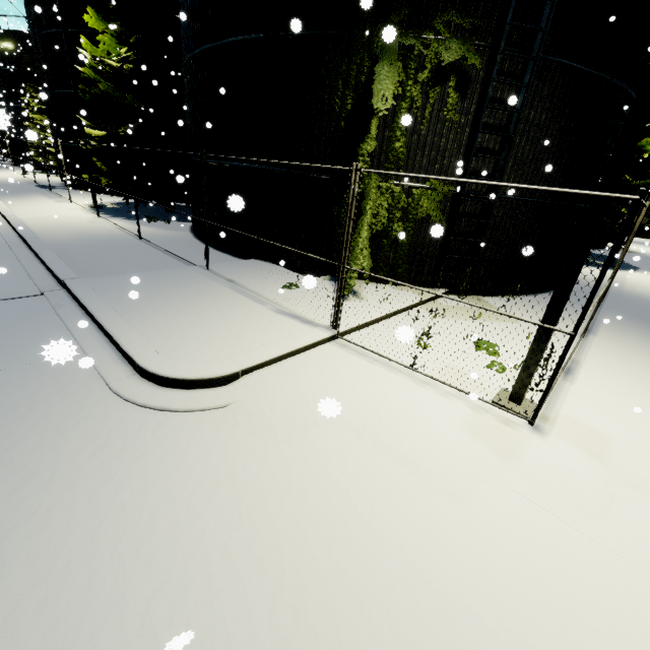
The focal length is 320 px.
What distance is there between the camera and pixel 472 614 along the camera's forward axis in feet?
8.46

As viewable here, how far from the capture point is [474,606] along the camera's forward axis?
2631mm

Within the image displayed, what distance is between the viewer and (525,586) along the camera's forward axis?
2812mm

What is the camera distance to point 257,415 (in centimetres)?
429

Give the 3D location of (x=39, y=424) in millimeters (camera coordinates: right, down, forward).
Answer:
(-3392, 1175, 3855)

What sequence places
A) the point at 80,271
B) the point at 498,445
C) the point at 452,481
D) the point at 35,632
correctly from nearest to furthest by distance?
1. the point at 35,632
2. the point at 452,481
3. the point at 498,445
4. the point at 80,271

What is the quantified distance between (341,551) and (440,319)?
20.5ft

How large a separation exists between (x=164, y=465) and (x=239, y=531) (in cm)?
117

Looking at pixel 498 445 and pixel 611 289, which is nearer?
pixel 498 445

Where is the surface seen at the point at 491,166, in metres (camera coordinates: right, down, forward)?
(4.40, -4.21, 8.62)

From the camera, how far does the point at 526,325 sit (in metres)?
8.37

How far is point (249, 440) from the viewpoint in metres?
3.97

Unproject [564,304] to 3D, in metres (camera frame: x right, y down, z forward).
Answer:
(3.13, -0.27, 4.26)

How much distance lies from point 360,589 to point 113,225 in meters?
16.0

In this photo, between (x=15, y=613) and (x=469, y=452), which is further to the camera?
(x=469, y=452)

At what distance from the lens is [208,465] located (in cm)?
357

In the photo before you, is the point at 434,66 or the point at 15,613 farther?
the point at 434,66

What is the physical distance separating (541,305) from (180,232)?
14194 mm

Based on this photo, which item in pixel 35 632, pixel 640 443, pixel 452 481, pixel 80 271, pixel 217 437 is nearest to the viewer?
pixel 35 632

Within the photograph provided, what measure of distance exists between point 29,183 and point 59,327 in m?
28.0

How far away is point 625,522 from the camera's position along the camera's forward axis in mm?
3500

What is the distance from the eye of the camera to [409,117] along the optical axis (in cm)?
400

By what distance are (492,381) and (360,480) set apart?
131 inches
